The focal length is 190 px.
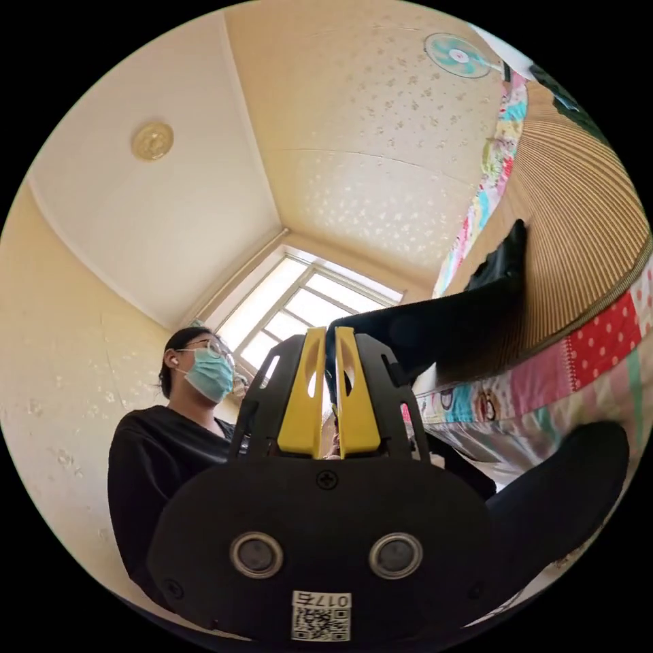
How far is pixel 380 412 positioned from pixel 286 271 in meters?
3.27

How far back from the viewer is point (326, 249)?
2749mm

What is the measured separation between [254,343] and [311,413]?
275.9 cm

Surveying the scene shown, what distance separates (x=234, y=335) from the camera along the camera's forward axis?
2.71 m

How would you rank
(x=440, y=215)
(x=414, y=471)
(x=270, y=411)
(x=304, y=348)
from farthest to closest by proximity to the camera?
(x=440, y=215), (x=304, y=348), (x=270, y=411), (x=414, y=471)

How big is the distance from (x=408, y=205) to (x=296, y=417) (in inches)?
85.00

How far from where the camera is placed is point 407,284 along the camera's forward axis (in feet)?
7.63

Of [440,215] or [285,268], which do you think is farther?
[285,268]

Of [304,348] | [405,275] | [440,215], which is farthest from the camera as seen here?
[405,275]

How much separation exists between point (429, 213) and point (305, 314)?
2.01 meters

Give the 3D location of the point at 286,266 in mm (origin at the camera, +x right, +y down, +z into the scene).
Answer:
(-706, -1145, 3128)

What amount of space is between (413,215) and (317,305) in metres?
1.73

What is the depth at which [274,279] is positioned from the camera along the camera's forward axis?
9.996 ft

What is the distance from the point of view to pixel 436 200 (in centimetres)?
133.8

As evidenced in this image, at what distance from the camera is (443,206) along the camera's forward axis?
53.10 inches

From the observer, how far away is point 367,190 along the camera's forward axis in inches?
64.80

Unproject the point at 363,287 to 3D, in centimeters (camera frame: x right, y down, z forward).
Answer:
(53.1, -65.9, 265.4)

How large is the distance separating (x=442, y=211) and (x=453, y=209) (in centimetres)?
11.5

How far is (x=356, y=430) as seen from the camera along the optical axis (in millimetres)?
63

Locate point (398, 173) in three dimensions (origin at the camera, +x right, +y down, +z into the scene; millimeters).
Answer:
(664, -1462, 1307)

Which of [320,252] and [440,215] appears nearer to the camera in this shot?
[440,215]

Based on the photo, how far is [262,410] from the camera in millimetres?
68
